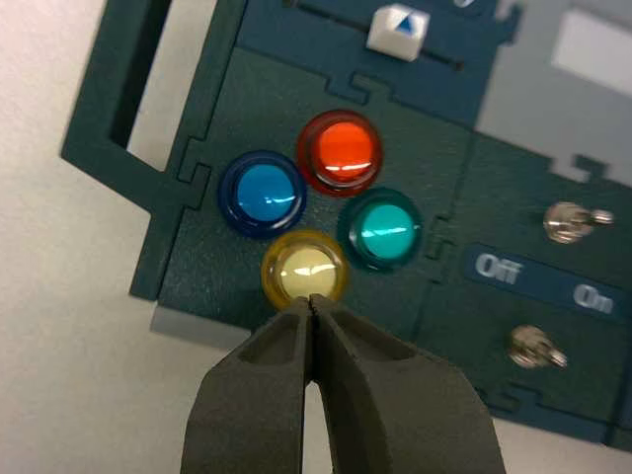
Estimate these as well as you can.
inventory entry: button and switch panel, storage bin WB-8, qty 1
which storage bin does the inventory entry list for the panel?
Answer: the panel is listed in storage bin WB-8.
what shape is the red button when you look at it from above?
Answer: the red button is round.
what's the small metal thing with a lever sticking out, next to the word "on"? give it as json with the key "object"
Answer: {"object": "toggle switch"}
How far is the yellow button @ [306, 274] from where the picture was taken? Measure in inches.
Answer: 6.1
If you measured straight from the spot at pixel [444, 35] to the yellow button @ [306, 274] with a ruler, what would you get? Measure in inches.
Answer: 4.3
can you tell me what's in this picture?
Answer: a dark gripper is positioned over a dark green panel with four round colored buttons, a white slider knob, and metal toggle switches beside an off/on label.
